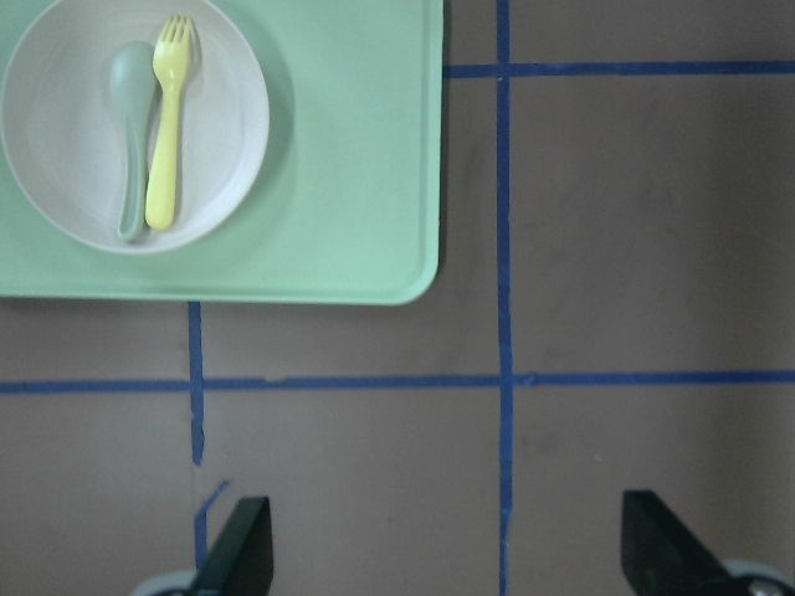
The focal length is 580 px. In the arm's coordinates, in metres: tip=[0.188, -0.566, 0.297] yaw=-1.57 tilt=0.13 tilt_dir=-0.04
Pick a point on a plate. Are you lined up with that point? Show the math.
Plate: at (62, 133)
Going straight down, the gripper lands at: (417, 381)
Offset right in the image ≈ -0.271 m
Offset up in the image ≈ 0.198 m
Image right, in the arm's axes = (cos(yaw), sin(yaw)) = (cos(-1.57), sin(-1.57)) = (0.001, -1.000)
Image up, in the arm's axes = (-sin(yaw), cos(yaw)) = (1.000, 0.001)
Move = offset right * image right + offset up * image up = -0.271 * (0.001, -1.000) + 0.198 * (1.000, 0.001) = (0.198, 0.271) m
Target = tip + move = (0.188, -0.566) + (0.198, 0.271) = (0.386, -0.295) m
Length of the move = sqrt(0.198^2 + 0.271^2) = 0.336 m
Lined up (within 0.02 m)? 0.336 >= 0.02, so no
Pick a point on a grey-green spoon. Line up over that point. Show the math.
Grey-green spoon: at (133, 83)
Going straight down, the gripper lands at: (417, 381)
Offset right in the image ≈ -0.211 m
Offset up in the image ≈ 0.232 m
Image right, in the arm's axes = (cos(yaw), sin(yaw)) = (cos(-1.57), sin(-1.57)) = (0.001, -1.000)
Image up, in the arm's axes = (-sin(yaw), cos(yaw)) = (1.000, 0.001)
Move = offset right * image right + offset up * image up = -0.211 * (0.001, -1.000) + 0.232 * (1.000, 0.001) = (0.232, 0.211) m
Target = tip + move = (0.188, -0.566) + (0.232, 0.211) = (0.420, -0.355) m
Length of the move = sqrt(0.232^2 + 0.211^2) = 0.314 m
Lined up to begin with (within 0.02 m)? 0.314 >= 0.02, so no
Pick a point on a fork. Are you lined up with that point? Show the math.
Fork: at (172, 50)
Going straight down, the gripper lands at: (417, 381)
Offset right in the image ≈ -0.177 m
Offset up in the image ≈ 0.252 m
Image right, in the arm's axes = (cos(yaw), sin(yaw)) = (cos(-1.57), sin(-1.57)) = (0.001, -1.000)
Image up, in the arm's axes = (-sin(yaw), cos(yaw)) = (1.000, 0.001)
Move = offset right * image right + offset up * image up = -0.177 * (0.001, -1.000) + 0.252 * (1.000, 0.001) = (0.252, 0.177) m
Target = tip + move = (0.188, -0.566) + (0.252, 0.177) = (0.440, -0.389) m
Length of the move = sqrt(0.252^2 + 0.177^2) = 0.308 m
Lined up (within 0.02 m)? 0.308 >= 0.02, so no
